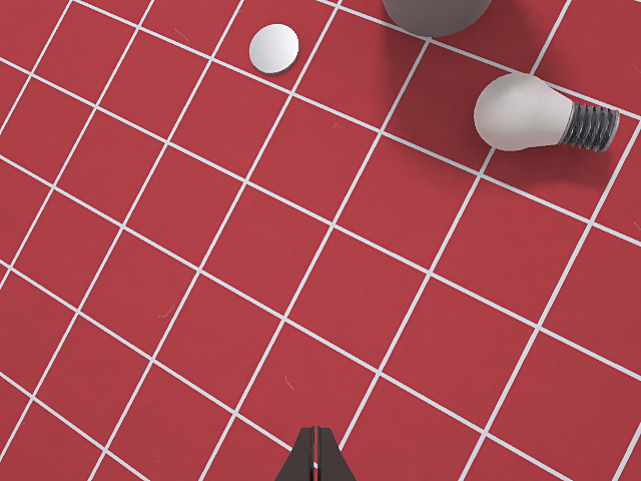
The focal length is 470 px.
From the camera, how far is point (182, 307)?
0.22 m

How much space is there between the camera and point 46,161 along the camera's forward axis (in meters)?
0.25

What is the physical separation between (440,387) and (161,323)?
0.13m

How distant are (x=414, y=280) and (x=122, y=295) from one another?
0.14 metres

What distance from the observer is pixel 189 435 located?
212mm

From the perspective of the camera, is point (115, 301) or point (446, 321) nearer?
point (446, 321)

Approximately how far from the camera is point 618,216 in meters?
0.19

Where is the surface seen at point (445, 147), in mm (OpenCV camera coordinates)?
(55, -41, 205)

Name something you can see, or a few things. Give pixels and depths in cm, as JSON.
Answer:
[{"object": "coin", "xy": [274, 49], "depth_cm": 22.6}, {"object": "bulb", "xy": [539, 116], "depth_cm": 17.3}]

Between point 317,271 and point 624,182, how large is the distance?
0.13 m

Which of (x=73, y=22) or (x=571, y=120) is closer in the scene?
(x=571, y=120)

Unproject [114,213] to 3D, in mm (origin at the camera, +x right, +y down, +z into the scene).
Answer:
(-103, -13, 234)

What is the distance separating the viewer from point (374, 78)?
21.6cm

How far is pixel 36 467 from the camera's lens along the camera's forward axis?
22.5 centimetres

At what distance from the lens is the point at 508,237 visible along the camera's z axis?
0.20 m

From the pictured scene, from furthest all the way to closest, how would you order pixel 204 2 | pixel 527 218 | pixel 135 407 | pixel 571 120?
pixel 204 2 > pixel 135 407 > pixel 527 218 > pixel 571 120

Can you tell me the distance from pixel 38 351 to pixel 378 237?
0.18 metres

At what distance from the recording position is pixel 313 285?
209mm
